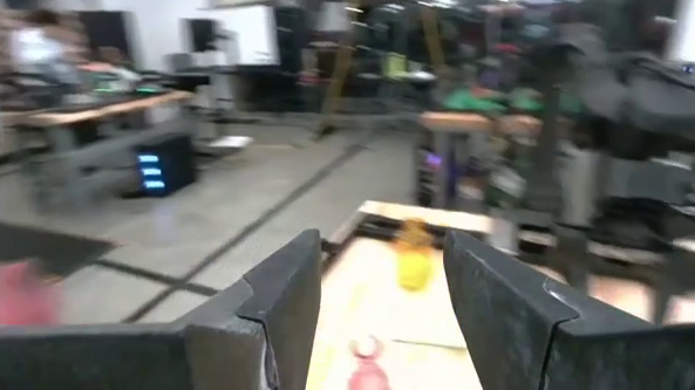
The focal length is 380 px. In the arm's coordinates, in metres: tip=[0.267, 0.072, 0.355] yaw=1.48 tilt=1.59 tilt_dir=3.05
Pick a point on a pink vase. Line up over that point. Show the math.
Pink vase: at (366, 370)
Spot straight below the gripper: below the picture
Offset right in the picture: about -0.002 m
Offset up in the picture: about 0.233 m
Picture right, in the arm's axes = (cos(yaw), sin(yaw)) = (cos(1.48), sin(1.48)) = (0.091, 0.996)
Picture up, in the arm's axes = (-sin(yaw), cos(yaw)) = (-0.996, 0.091)
Move = offset right * picture right + offset up * picture up = -0.002 * (0.091, 0.996) + 0.233 * (-0.996, 0.091) = (-0.232, 0.019) m
Target = tip + move = (0.267, 0.072) + (-0.232, 0.019) = (0.035, 0.091) m
Length of the move = sqrt((-0.232)^2 + 0.019^2) = 0.233 m
Already lined up (within 0.02 m)? 0.233 >= 0.02, so no
